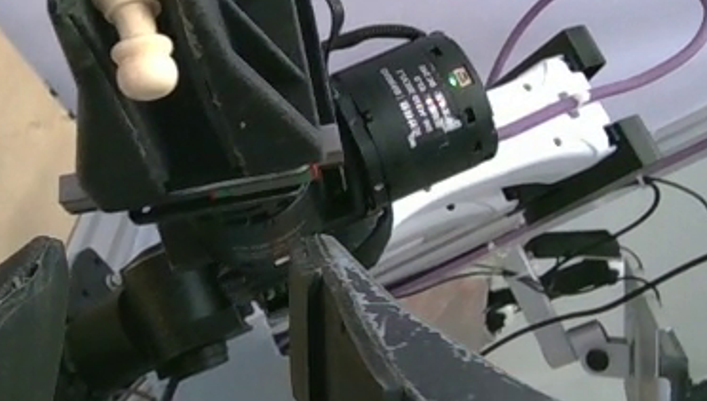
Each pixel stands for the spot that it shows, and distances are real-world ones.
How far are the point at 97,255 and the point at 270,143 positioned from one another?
1.716ft

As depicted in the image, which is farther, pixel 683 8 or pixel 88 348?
pixel 683 8

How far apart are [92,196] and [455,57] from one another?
0.170m

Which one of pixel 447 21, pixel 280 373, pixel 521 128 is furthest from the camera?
pixel 280 373

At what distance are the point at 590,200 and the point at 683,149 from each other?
0.353 metres

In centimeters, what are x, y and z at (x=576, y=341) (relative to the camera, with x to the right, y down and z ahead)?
(22.8, 14.4, 91.9)

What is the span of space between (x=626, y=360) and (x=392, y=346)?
2.761ft

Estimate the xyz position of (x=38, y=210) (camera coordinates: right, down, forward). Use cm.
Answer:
(-25.8, 0.9, 64.5)

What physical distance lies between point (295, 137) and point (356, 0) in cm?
58.7

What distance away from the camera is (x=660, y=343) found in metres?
0.789

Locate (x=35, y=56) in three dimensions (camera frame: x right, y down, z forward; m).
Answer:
(-0.314, -0.141, 0.764)

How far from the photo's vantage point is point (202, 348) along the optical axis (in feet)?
1.750

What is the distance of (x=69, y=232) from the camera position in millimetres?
674

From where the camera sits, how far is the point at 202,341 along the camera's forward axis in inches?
20.76

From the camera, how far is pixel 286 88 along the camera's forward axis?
0.211 m

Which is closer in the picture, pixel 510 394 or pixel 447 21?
pixel 510 394

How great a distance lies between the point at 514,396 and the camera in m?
0.082

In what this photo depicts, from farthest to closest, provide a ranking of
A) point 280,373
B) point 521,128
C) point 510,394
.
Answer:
point 280,373 → point 521,128 → point 510,394

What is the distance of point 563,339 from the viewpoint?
91.8 centimetres

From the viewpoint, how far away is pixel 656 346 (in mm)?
791

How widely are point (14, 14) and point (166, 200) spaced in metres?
0.632

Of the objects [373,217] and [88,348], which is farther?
[88,348]

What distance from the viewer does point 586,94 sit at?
48.1 cm
